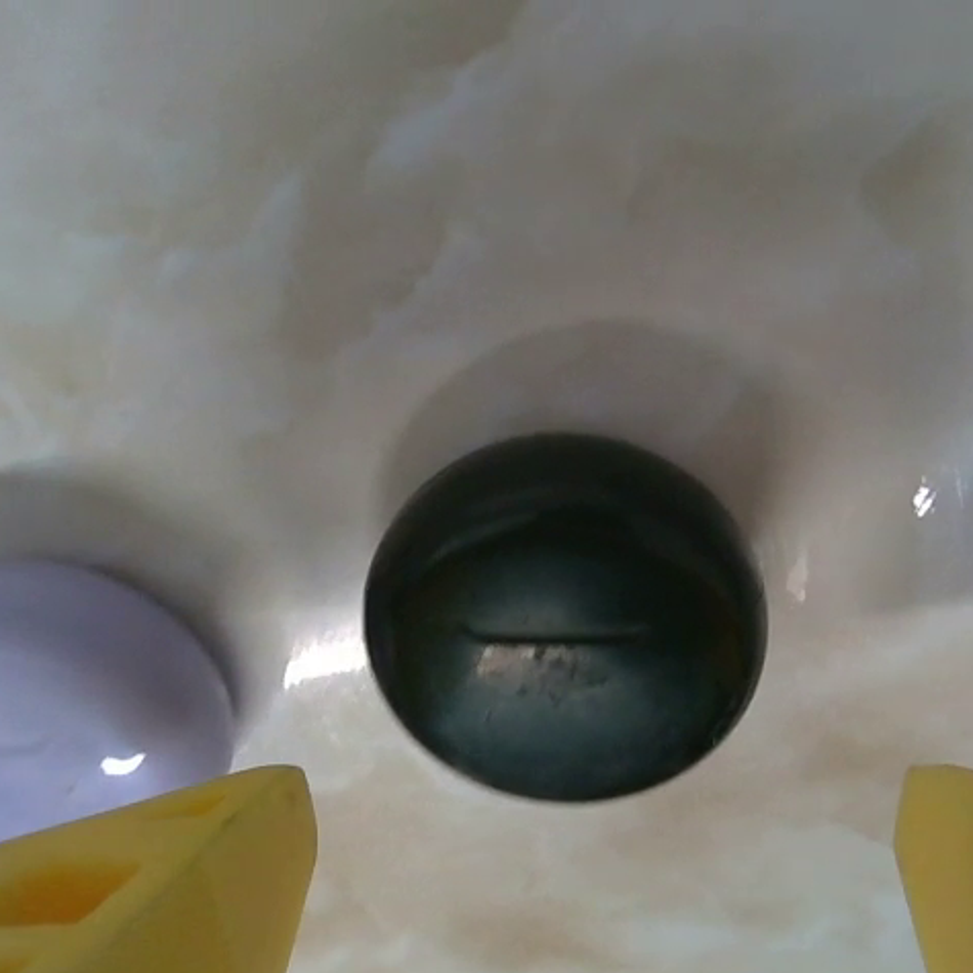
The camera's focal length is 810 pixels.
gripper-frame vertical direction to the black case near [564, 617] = up
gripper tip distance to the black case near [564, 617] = 2.4 cm
